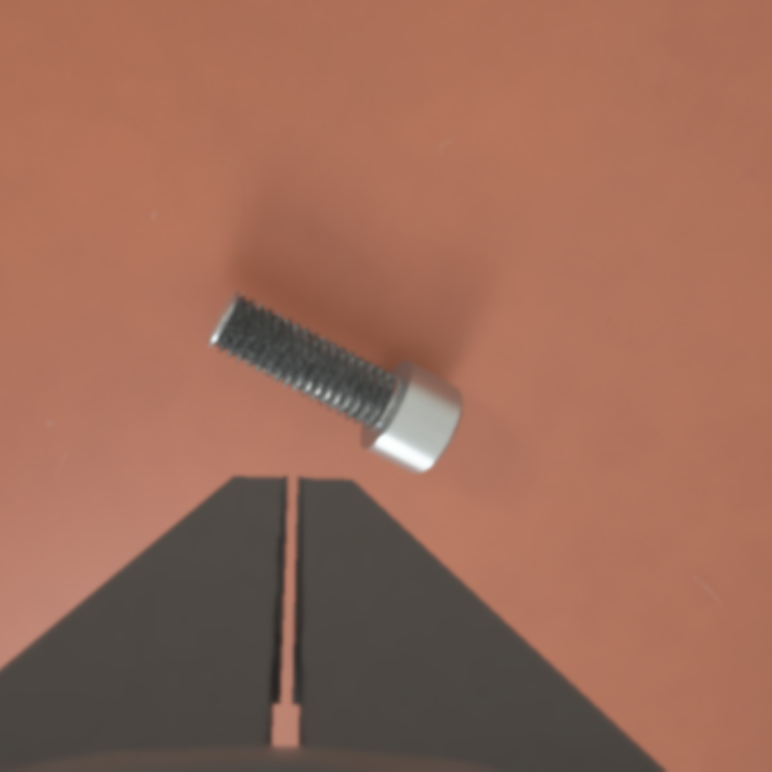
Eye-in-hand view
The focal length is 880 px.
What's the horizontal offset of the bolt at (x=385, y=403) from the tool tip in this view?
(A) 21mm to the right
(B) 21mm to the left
A
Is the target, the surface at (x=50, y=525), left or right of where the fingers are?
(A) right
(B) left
B
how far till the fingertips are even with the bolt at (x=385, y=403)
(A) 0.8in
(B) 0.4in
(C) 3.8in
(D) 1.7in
C
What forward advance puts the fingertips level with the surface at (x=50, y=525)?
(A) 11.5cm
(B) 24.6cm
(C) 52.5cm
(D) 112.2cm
A
